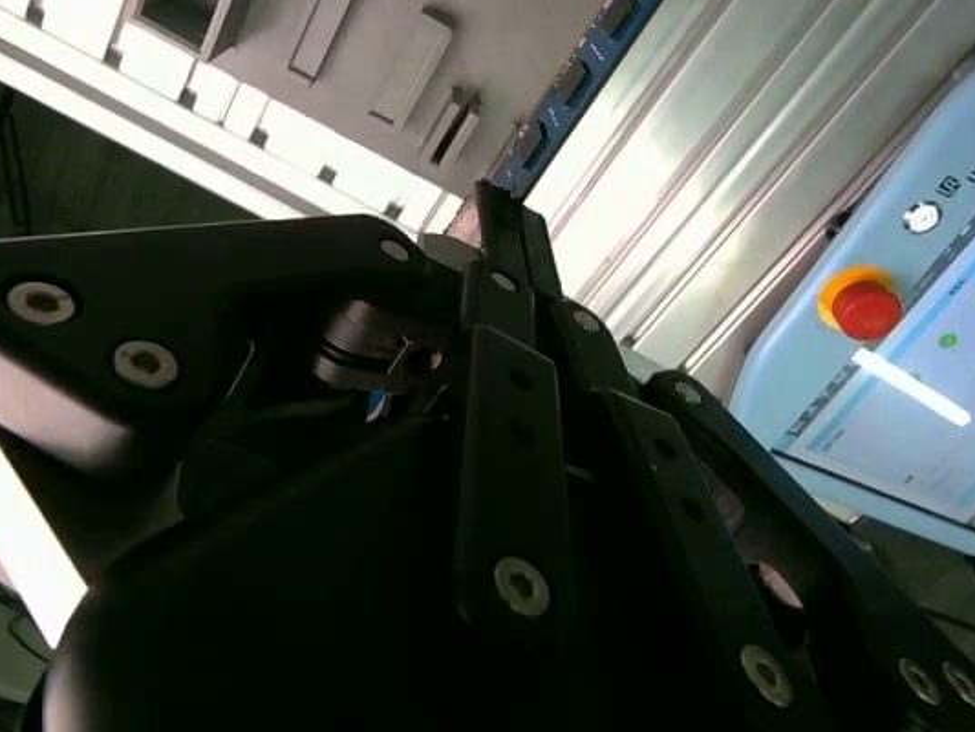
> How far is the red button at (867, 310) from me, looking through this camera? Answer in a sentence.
Looking through the camera, the red button at (867, 310) is about 34.9 centimeters away.
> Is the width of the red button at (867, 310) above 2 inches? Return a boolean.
false
